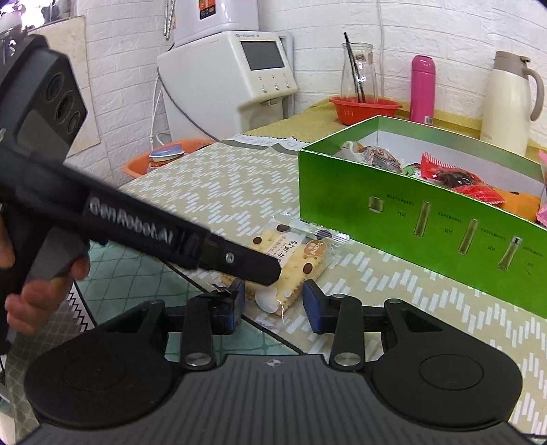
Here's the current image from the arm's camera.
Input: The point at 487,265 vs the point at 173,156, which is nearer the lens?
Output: Measured from the camera, the closer of the point at 487,265 and the point at 173,156 is the point at 487,265.
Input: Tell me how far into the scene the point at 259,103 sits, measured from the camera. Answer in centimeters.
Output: The depth at the point at 259,103 is 68.2 cm.
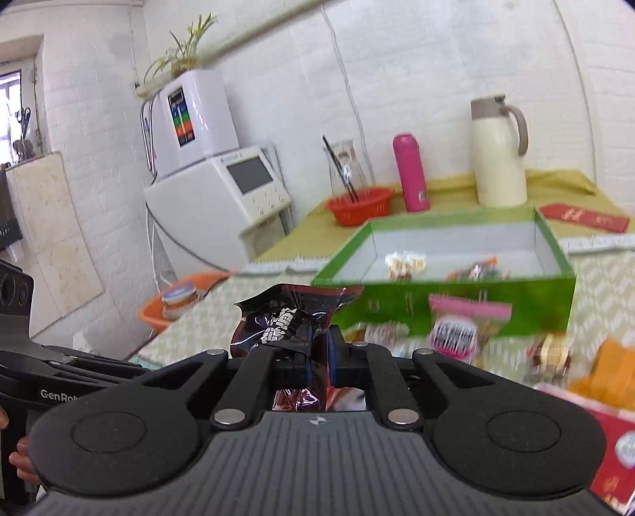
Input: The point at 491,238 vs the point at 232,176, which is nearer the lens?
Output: Measured from the camera, the closer of the point at 491,238 and the point at 232,176 is the point at 491,238.
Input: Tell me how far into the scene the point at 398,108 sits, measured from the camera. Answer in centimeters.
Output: The depth at the point at 398,108 is 70.5 cm.
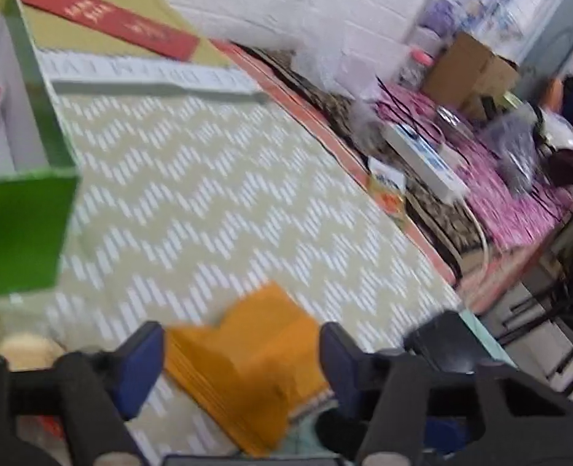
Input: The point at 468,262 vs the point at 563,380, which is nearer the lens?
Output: Measured from the camera, the closer of the point at 468,262 and the point at 563,380 is the point at 468,262.
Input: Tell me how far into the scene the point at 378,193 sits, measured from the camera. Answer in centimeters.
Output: The depth at the point at 378,193 is 61.6 cm.
